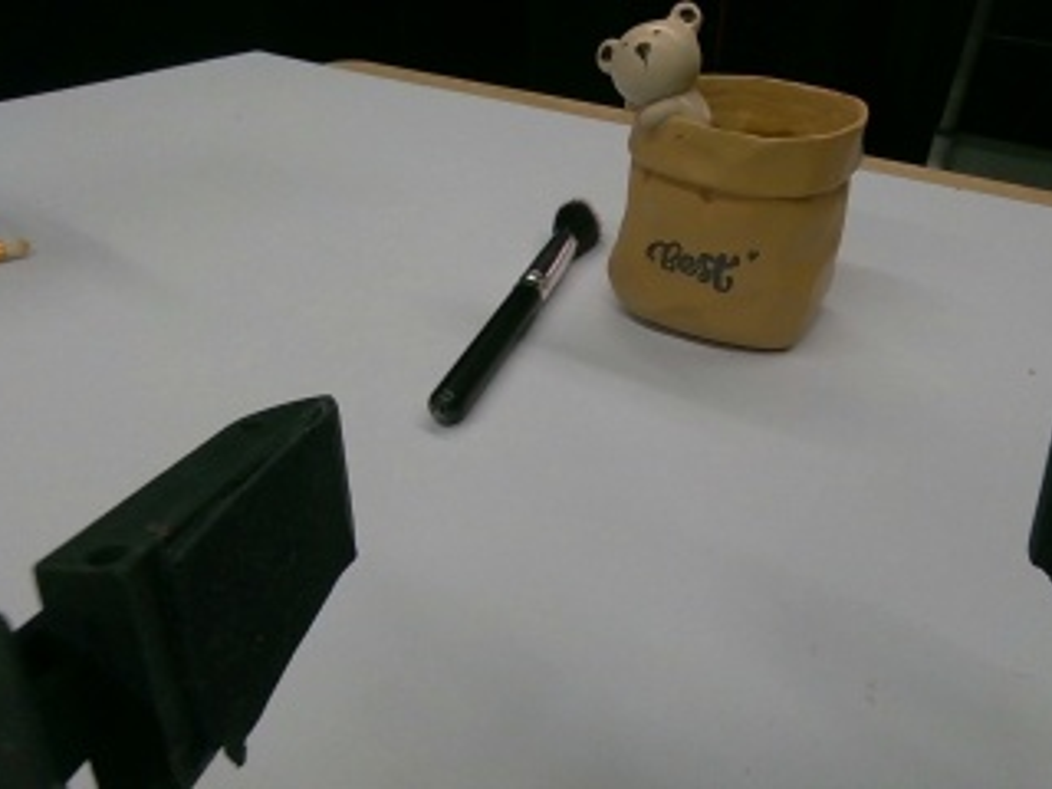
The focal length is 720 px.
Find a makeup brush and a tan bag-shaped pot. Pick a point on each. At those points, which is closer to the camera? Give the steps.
Makeup brush: pixel (573, 241), depth ~ 30.5 cm
Tan bag-shaped pot: pixel (721, 261), depth ~ 23.5 cm
Compare the depths: 23.5 < 30.5
Closer: tan bag-shaped pot
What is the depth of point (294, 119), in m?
0.477
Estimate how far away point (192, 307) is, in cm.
27.8
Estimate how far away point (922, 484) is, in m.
0.204
